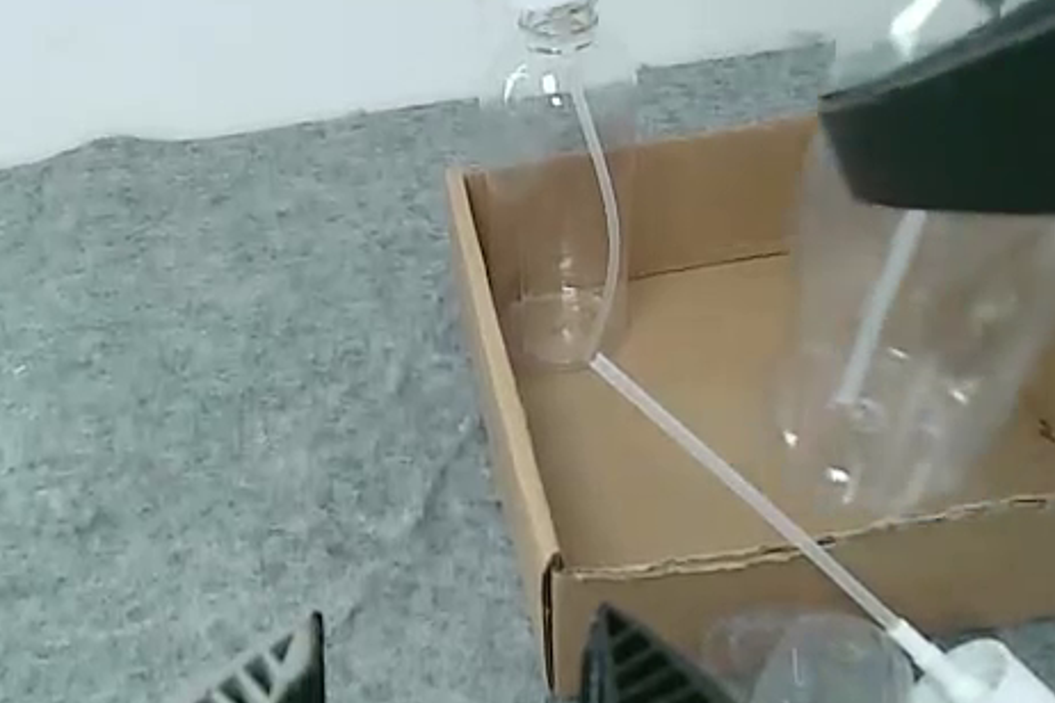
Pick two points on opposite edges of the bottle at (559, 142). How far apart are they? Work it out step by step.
Real size: about 4.1 cm
Endpoints: (485, 142), (633, 142)
Apparent size = 633 - 485 = 148 px
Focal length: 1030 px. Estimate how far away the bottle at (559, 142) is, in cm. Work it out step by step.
Distance from the camera = focal length * real size / apparent size = 1030 * 4.1 / 148 = 28.5 cm
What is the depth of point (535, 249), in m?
0.33
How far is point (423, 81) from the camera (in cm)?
44.6
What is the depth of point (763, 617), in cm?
22.4
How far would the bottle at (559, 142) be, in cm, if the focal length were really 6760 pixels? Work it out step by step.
Distance from the camera = focal length * real size / apparent size = 6760 * 4.1 / 148 = 187.3 cm
